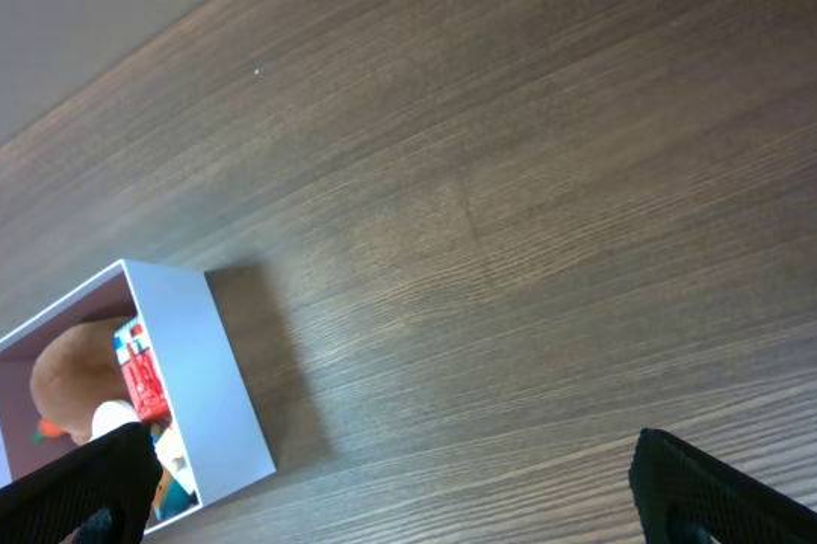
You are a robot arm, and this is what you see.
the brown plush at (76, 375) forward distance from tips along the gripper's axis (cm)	24.2
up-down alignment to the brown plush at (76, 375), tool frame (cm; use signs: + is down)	16.4
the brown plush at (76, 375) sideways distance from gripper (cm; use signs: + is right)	-25.2
